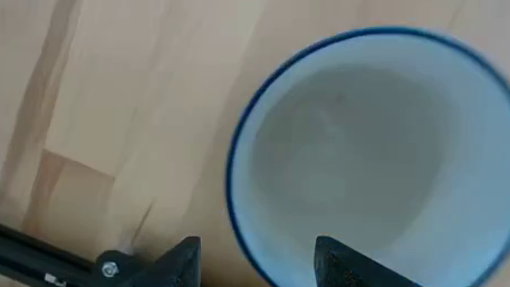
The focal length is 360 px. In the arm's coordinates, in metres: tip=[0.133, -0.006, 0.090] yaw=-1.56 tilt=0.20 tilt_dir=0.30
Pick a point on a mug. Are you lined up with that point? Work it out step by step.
Mug: at (382, 160)
Where the gripper would land: (251, 192)
Offset right in the picture ≈ 0.072 m
Offset up in the picture ≈ 0.019 m
Picture right, in the arm's axes = (cos(yaw), sin(yaw)) = (cos(-1.56), sin(-1.56)) = (0.011, -1.000)
Picture up, in the arm's axes = (-sin(yaw), cos(yaw)) = (1.000, 0.011)
Move = offset right × picture right + offset up × picture up = 0.072 × (0.011, -1.000) + 0.019 × (1.000, 0.011) = (0.020, -0.072) m
Goal = tip + move = (0.133, -0.006) + (0.020, -0.072) = (0.153, -0.078) m
Distance to move = √(0.020² + (-0.072)²) = 0.075 m
Lined up (within 0.02 m)? 0.075 ≥ 0.02, so no
